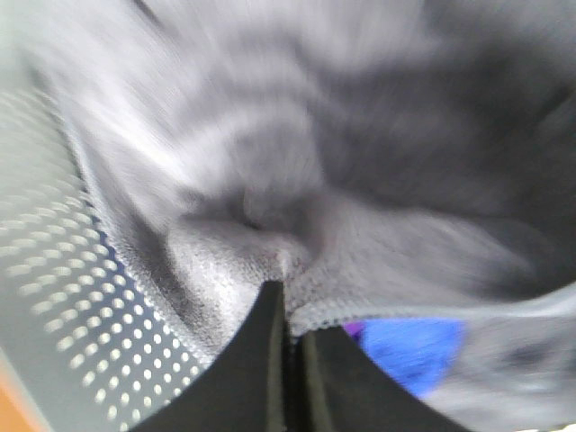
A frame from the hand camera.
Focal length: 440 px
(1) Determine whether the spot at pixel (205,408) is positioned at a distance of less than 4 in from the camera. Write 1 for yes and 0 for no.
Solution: 1
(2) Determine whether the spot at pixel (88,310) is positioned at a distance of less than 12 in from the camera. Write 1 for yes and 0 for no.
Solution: 1
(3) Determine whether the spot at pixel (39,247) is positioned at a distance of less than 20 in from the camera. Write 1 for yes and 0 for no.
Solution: 1
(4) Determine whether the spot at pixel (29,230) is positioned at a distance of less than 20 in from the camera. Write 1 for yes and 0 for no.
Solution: 1
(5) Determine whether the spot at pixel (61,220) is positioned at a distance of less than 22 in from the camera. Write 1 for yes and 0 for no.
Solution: 1
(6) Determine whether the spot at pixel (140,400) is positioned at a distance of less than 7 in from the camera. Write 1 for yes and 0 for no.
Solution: 0
